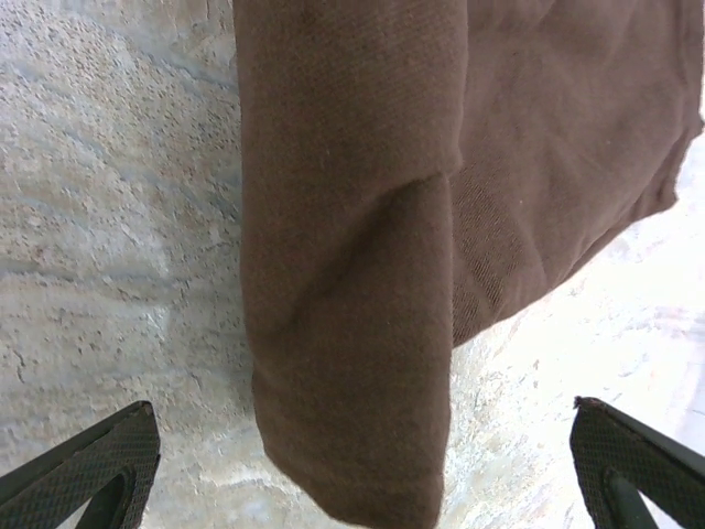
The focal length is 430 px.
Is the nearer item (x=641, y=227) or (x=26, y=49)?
(x=26, y=49)

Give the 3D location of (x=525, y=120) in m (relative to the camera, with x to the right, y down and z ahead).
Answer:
(0.090, -0.077, 0.229)

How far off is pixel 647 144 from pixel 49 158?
0.343 m

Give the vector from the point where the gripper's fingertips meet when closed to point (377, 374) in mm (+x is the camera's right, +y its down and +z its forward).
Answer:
(3, -9, 6)

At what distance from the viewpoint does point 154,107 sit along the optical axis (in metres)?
0.123

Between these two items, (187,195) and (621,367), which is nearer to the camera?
(187,195)

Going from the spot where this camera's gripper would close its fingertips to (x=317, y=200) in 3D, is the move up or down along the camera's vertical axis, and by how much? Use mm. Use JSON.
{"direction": "up", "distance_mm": 50}

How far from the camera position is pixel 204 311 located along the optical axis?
136 mm

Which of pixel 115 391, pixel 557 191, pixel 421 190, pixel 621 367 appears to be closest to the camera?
pixel 421 190

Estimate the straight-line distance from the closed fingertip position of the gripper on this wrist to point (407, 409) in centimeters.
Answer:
1.1

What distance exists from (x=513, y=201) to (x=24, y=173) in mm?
201

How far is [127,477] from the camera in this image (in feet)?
0.269

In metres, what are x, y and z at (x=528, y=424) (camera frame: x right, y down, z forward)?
(0.110, 0.102, 0.276)

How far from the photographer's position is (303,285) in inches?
4.17

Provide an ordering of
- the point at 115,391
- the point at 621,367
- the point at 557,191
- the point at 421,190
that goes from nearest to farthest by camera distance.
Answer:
1. the point at 421,190
2. the point at 115,391
3. the point at 557,191
4. the point at 621,367

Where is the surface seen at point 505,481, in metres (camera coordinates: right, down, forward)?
(0.090, 0.132, 0.263)

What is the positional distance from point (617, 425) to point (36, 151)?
0.467 ft

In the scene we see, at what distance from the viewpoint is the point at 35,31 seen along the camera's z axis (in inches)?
4.11

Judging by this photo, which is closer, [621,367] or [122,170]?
[122,170]

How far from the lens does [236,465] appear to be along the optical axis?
0.483 ft

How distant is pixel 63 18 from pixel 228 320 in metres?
0.092

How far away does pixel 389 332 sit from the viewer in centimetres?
10.0

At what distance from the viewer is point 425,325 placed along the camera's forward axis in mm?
100

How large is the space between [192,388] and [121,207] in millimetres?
59

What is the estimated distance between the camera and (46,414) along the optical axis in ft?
0.366

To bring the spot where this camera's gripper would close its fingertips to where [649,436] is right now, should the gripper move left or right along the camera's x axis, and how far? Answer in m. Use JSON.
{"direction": "right", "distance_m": 0.048}

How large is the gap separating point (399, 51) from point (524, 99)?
16.4 centimetres
